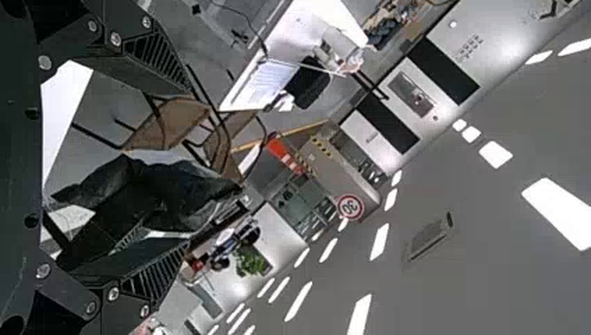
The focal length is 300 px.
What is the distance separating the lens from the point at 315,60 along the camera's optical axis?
1.409 meters

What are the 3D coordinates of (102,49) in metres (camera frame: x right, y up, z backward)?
(-0.082, 0.049, -0.126)

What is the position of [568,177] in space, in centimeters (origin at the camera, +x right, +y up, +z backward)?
(254.3, -11.3, -279.9)

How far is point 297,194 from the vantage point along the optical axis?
9.178 metres

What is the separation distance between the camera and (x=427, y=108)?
25.985 ft

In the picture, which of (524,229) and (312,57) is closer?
(312,57)

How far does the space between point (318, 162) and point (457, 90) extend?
398.1cm

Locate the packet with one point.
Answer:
(149, 191)

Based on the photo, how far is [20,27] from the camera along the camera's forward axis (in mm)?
90

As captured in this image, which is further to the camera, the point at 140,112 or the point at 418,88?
the point at 418,88

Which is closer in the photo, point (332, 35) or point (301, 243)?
point (332, 35)

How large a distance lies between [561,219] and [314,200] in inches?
274.47

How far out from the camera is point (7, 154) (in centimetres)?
8.4

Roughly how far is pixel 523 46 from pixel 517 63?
0.366 meters

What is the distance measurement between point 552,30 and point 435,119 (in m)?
2.983

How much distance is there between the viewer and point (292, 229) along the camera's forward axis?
29.976 feet

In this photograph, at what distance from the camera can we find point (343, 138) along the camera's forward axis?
8.795 meters

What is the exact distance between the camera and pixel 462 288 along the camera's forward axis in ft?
8.766
